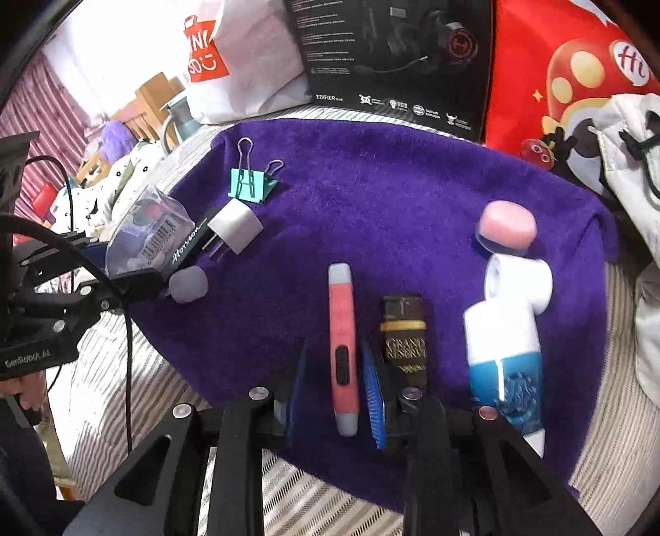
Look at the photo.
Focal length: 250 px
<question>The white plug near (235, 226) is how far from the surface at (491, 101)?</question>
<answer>23.3 centimetres.</answer>
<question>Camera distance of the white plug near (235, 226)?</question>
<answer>15.8 centimetres.</answer>
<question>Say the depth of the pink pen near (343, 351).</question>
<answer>11.5 centimetres.</answer>
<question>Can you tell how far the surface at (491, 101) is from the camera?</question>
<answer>14.6 centimetres.</answer>
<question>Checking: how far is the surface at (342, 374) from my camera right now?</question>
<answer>11.0 centimetres.</answer>
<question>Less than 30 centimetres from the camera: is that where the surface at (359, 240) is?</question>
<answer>Yes.</answer>
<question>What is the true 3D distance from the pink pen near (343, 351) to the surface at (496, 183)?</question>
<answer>15.1 centimetres.</answer>
